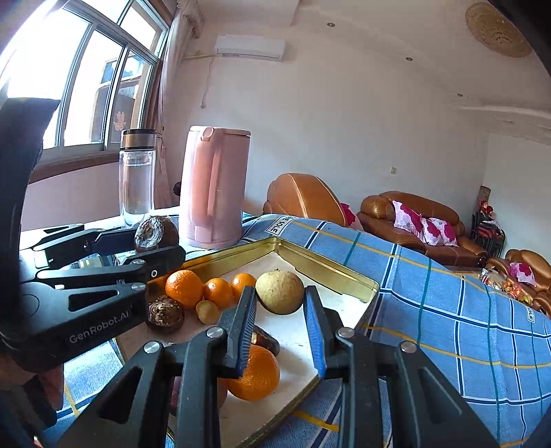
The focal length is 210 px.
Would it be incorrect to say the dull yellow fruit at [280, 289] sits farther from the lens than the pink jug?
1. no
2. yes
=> 2
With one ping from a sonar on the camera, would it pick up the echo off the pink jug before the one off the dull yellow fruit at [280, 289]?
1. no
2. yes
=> 1
